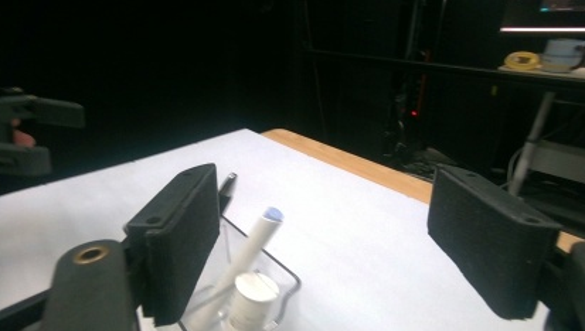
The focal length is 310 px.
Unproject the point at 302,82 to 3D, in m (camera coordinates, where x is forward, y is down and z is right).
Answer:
(1.483, -0.400, 0.048)

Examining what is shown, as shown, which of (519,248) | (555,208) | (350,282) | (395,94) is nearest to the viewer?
(519,248)

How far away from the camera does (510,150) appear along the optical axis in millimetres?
1698

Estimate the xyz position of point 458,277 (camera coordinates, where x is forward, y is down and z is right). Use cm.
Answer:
(31.0, 11.4, 16.7)

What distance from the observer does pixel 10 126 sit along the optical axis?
298 mm

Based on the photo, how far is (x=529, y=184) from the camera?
6.149 ft

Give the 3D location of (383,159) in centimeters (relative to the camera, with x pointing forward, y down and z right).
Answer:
(195.1, -4.1, 57.4)

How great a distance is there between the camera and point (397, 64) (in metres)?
1.20

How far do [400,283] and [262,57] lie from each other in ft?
3.66

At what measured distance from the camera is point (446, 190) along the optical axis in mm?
90

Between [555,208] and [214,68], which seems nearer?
[214,68]

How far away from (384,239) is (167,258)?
0.34m

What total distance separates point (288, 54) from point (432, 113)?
4.039 ft

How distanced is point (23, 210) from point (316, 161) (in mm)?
434

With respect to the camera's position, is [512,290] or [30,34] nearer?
[512,290]

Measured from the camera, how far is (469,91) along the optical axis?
1.82 meters

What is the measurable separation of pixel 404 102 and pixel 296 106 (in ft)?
2.98

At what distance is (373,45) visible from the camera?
1.62m

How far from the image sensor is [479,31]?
1.64 meters

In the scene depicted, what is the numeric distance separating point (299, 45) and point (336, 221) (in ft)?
3.89

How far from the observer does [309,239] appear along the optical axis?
36.2cm

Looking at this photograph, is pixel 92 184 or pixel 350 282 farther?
pixel 92 184

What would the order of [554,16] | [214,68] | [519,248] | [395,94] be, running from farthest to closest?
[395,94]
[554,16]
[214,68]
[519,248]
